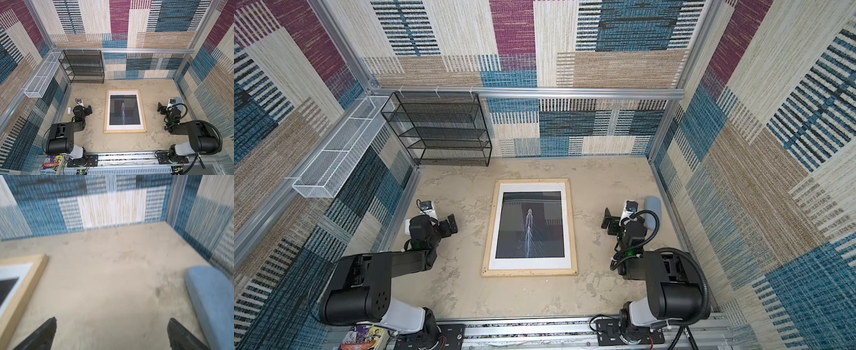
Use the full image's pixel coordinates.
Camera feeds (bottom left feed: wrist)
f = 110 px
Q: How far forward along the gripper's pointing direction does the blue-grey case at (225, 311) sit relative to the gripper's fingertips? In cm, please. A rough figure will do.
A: 5 centimetres
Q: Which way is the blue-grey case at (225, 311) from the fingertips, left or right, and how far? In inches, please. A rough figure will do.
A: 6 inches to the right
